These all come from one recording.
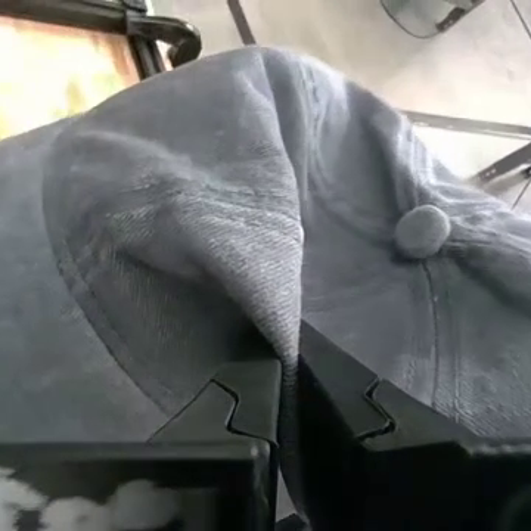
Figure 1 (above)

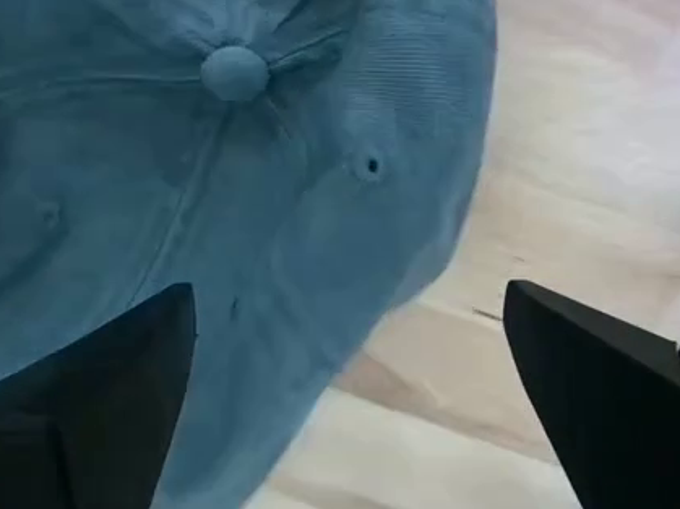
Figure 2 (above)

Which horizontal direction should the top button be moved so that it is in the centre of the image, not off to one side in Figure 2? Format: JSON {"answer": "right"}
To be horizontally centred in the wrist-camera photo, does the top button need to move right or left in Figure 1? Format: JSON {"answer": "left"}
